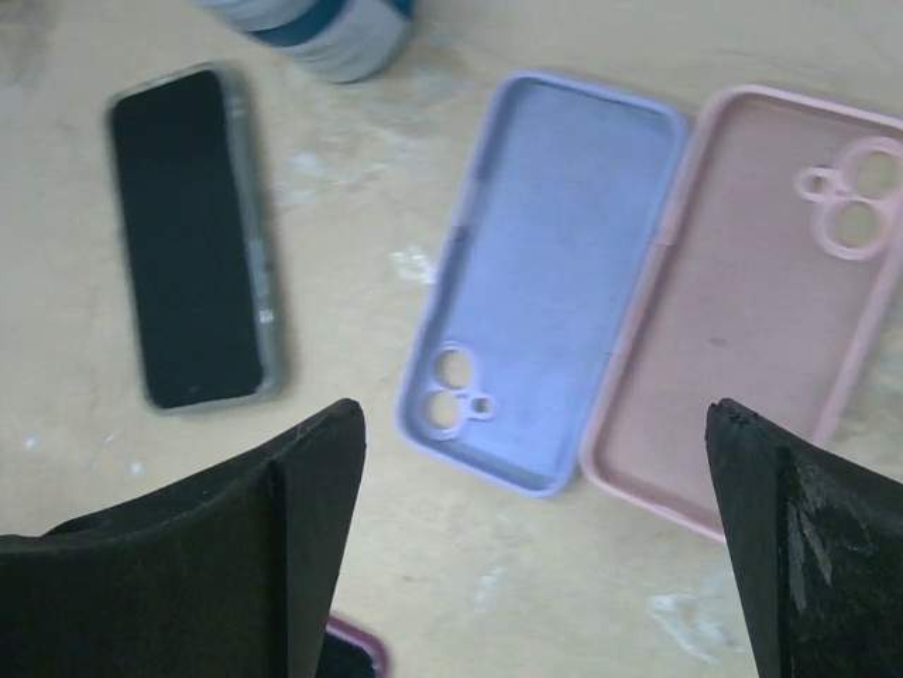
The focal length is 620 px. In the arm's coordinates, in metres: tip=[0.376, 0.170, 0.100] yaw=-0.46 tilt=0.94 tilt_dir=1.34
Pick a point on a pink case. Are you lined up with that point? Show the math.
Pink case: pixel (756, 314)
Where the gripper would land, going straight down: (604, 391)
Offset right in the image ≈ 0.055 m
Offset up in the image ≈ 0.028 m
Image right, in the arm's axes = (cos(yaw), sin(yaw)) = (cos(-0.46), sin(-0.46)) = (0.896, -0.444)
Image up, in the arm's axes = (-sin(yaw), cos(yaw)) = (0.444, 0.896)
Move = offset right × image right + offset up × image up = 0.055 × (0.896, -0.444) + 0.028 × (0.444, 0.896) = (0.062, 0.001) m
Goal = tip + move = (0.376, 0.170) + (0.062, 0.001) = (0.438, 0.171) m
Length of the move = √(0.062² + 0.001²) = 0.062 m
Lined up (within 0.02 m)? 0.062 ≥ 0.02, so no
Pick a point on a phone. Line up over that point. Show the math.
Phone: pixel (179, 127)
Where the gripper would land, going straight down: (604, 391)
Offset right in the image ≈ -0.189 m
Offset up in the image ≈ 0.115 m
Image right, in the arm's axes = (cos(yaw), sin(yaw)) = (cos(-0.46), sin(-0.46)) = (0.896, -0.444)
Image up, in the arm's axes = (-sin(yaw), cos(yaw)) = (0.444, 0.896)
Move = offset right × image right + offset up × image up = -0.189 × (0.896, -0.444) + 0.115 × (0.444, 0.896) = (-0.118, 0.187) m
Goal = tip + move = (0.376, 0.170) + (-0.118, 0.187) = (0.258, 0.357) m
Length of the move = √((-0.118)² + 0.187²) = 0.221 m
Lined up to begin with (within 0.02 m)? 0.221 ≥ 0.02, so no
